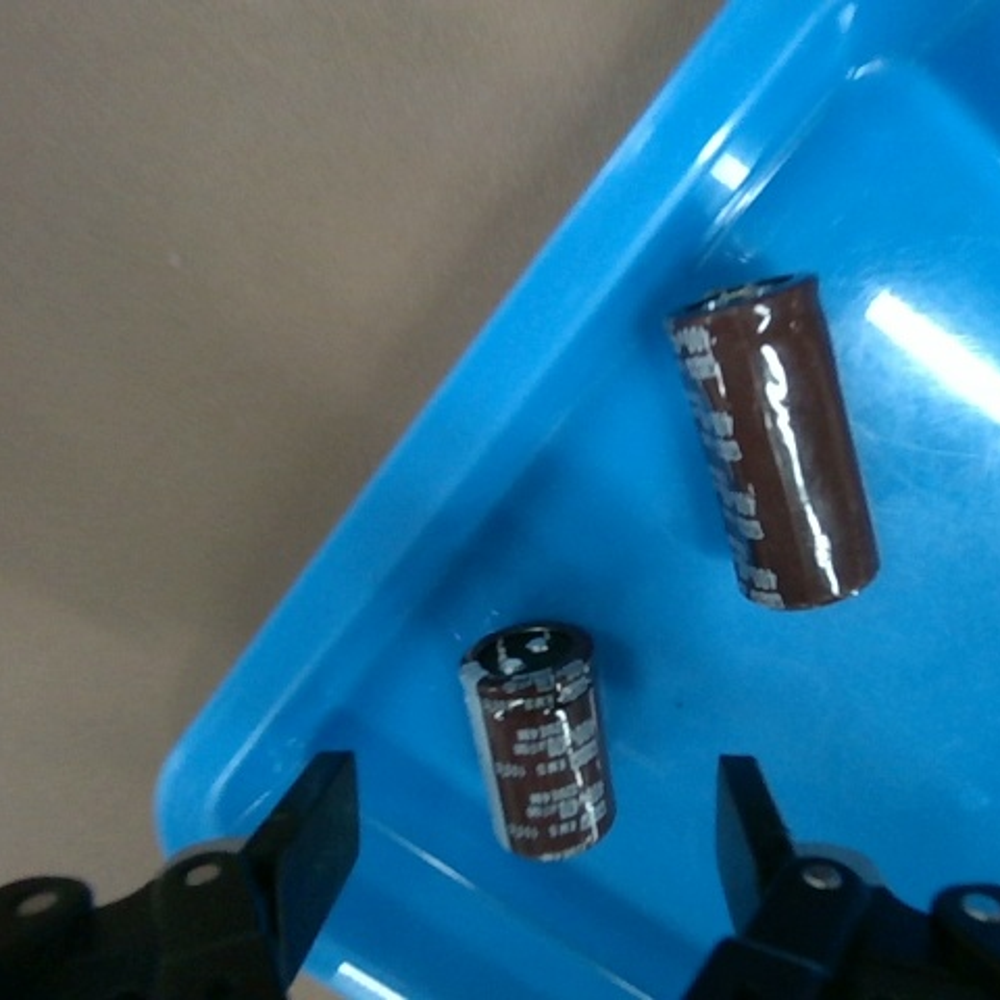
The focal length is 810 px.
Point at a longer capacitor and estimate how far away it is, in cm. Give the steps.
Pixel: (771, 442)
Endpoints: (710, 462), (848, 430)
Apparent span = √((848 − 710)² + (462 − 430)²) = 142 px
Real span ≈ 2.6 cm
Distance = focal length × real span / apparent span = 810 × 2.6 / 142 = 14.8 cm
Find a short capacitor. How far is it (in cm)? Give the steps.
Pixel: (540, 738)
Endpoints: (521, 625), (554, 858)
Apparent span = √((554 − 521)² + (858 − 625)²) = 235 px
Real span ≈ 5.1 cm
Distance = focal length × real span / apparent span = 810 × 5.1 / 235 = 17.6 cm
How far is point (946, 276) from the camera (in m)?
0.163
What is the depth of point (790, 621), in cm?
19.0
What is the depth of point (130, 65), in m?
0.159
